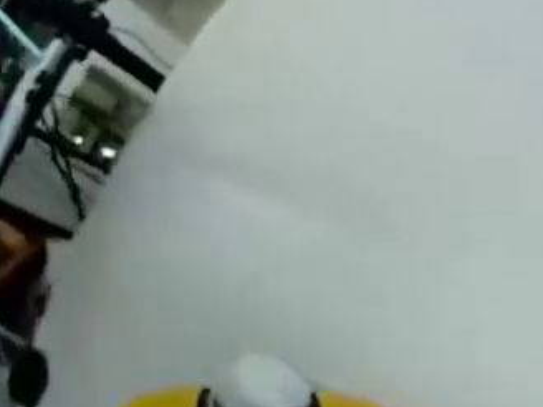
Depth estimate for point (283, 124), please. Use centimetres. About 25.9 cm
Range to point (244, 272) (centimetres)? About 22.1 cm
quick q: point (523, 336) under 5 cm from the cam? No
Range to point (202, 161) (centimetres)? About 29.8 cm
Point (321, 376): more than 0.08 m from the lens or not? Yes
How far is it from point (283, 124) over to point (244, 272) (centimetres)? About 11.3 cm
